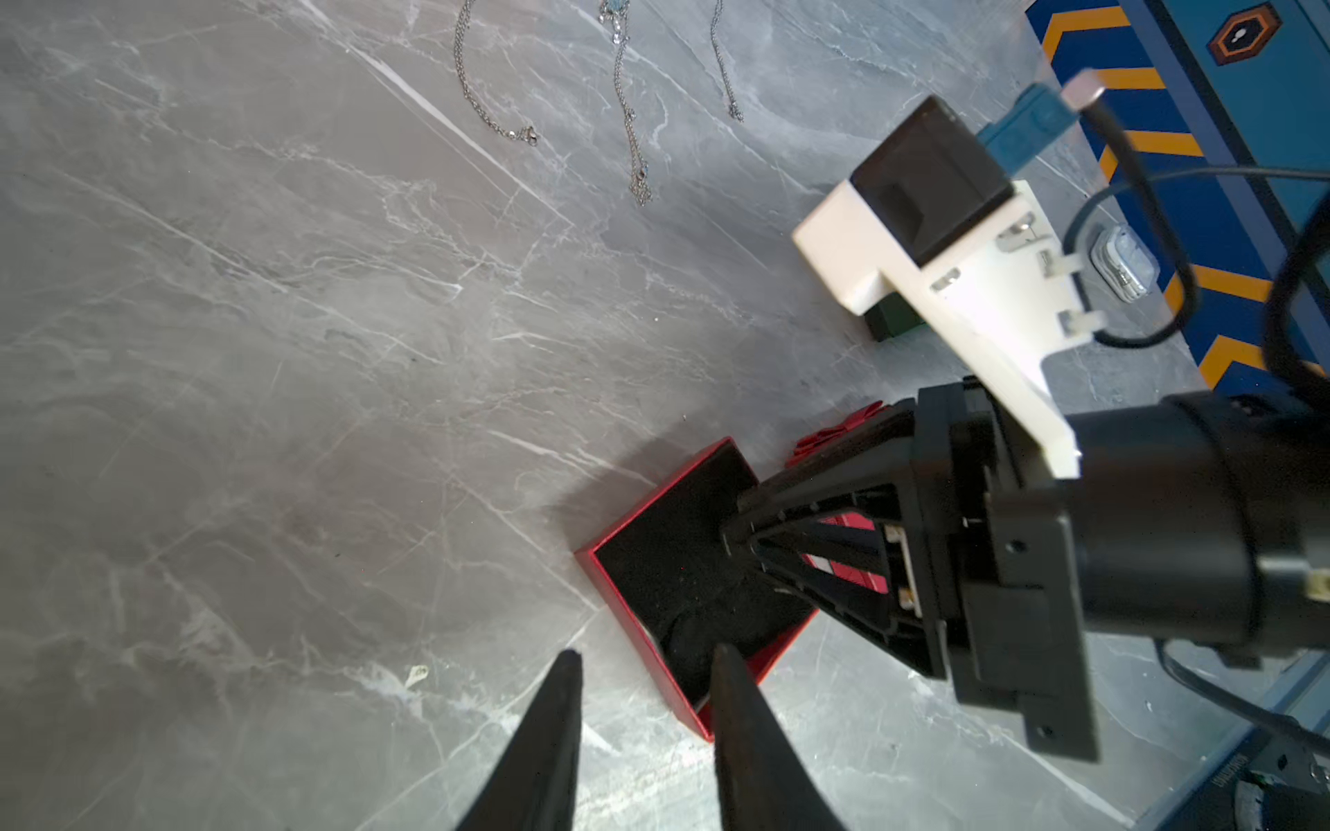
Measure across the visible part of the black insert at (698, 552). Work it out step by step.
True size ≈ 7.6 cm
Endpoints: (661, 495), (760, 648)
Size in pixels = √((760 − 661)² + (648 − 495)²) = 182 px
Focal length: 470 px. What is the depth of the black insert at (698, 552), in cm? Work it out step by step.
Depth = focal length × true size ÷ size in pixels = 470 × 7.6 ÷ 182 = 19.6 cm
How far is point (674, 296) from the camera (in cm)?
26.2
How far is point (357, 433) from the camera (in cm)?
18.9
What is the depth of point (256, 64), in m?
0.214
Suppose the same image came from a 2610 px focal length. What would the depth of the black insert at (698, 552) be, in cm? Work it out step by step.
Depth = focal length × true size ÷ size in pixels = 2610 × 7.6 ÷ 182 = 109.0 cm
